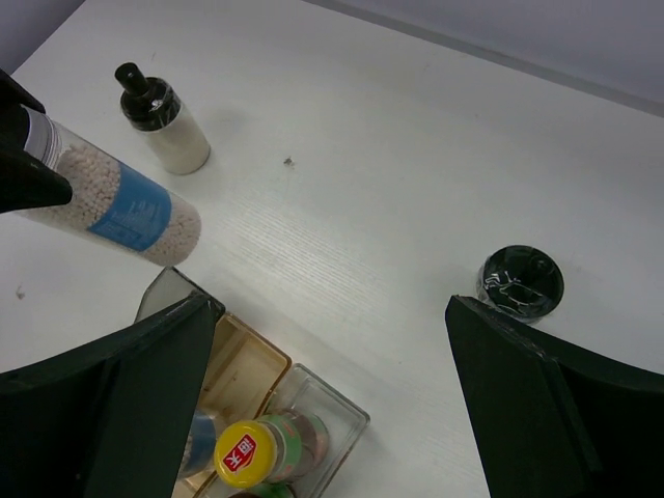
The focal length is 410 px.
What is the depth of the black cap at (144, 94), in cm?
42.6
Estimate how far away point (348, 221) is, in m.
0.47
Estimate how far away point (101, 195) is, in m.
0.24
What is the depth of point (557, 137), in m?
0.48
